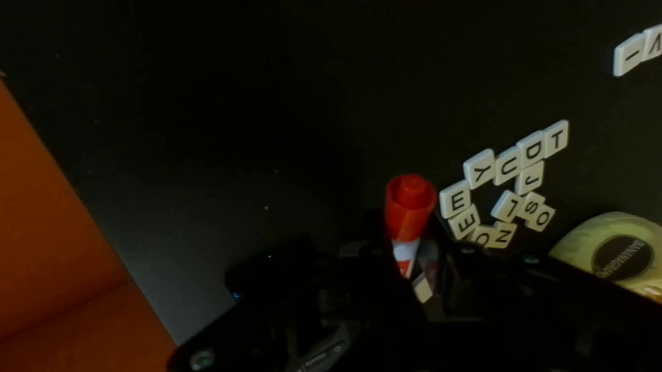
In this image, point (103, 341) is behind point (325, 43) by roughly 41 cm.
From where the picture was taken, point (382, 30) is about 16 cm away.
From the camera's viewpoint, the farther of point (292, 347) and point (600, 202) is point (600, 202).
Measured from the camera, point (90, 51) is 12 cm away.
The estimated distance from point (90, 51) to point (382, 30) is 11 cm.
Point (600, 202) and point (103, 341) are 64 cm apart.
The range from the camera to point (46, 113) is 12 cm.
